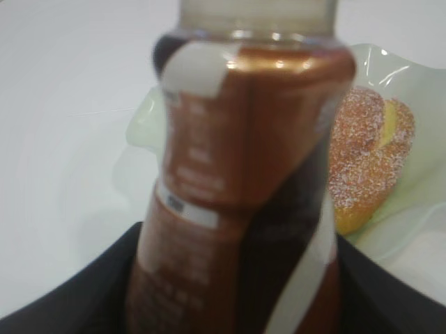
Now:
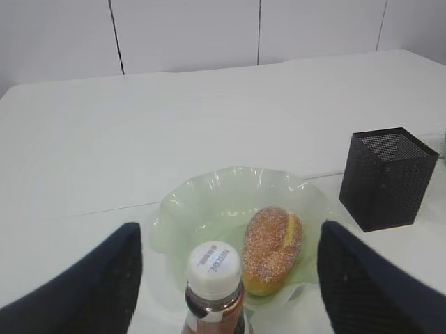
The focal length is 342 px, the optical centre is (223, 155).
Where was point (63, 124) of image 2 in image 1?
[54, 30]
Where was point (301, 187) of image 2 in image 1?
[395, 69]
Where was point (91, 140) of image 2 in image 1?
[84, 44]
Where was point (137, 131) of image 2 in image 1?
[145, 35]
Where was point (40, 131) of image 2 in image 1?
[25, 36]
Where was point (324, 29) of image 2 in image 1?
out of view
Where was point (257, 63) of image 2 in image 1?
out of view
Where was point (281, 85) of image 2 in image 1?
out of view
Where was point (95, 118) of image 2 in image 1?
[95, 24]
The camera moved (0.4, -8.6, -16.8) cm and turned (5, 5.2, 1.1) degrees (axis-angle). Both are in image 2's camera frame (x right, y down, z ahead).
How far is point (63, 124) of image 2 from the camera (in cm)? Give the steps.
Same point in image 1: (54, 30)
Lens distortion: small
Corrected for the turn = (54, 30) rotated by (-5, -5.2, -1.1) degrees = (17, 61)
Disparity in y = 61 − 124 = -63 px
Pixels from centre = 61 − 155 = -94 px
Depth = (focal length × move down − pixels from centre × move ahead) / disparity = (342 × (-8.6) − (-94) × (-16.8)) / (-63) = (-2941.2 − 1579.2) / (-63) = -4520.4 / (-63) = 71.8 cm
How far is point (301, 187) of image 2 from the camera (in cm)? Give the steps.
Same point in image 1: (395, 69)
Lens distortion: small
Corrected for the turn = (395, 69) rotated by (-5, -5.2, -1.1) degrees = (354, 100)
Disparity in y = 100 − 187 = -87 px
Pixels from centre = 100 − 155 = -55 px
Depth = (focal length × move down − pixels from centre × move ahead) / disparity = (342 × (-8.6) − (-55) × (-16.8)) / (-87) = (-2941.2 − 924) / (-87) = -3865.2 / (-87) = 44.4 cm
